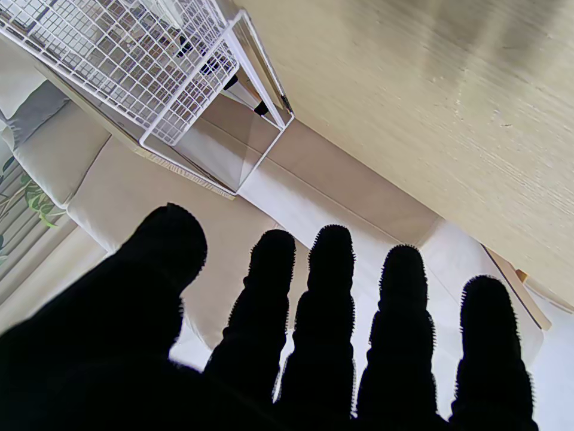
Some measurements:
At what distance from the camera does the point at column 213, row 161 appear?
About 591 mm
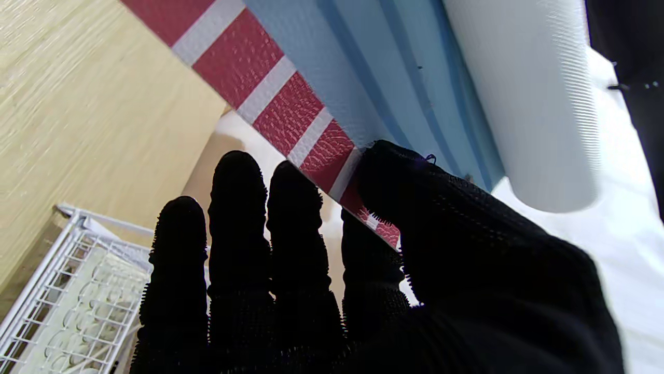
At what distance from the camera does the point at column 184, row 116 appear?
About 434 mm
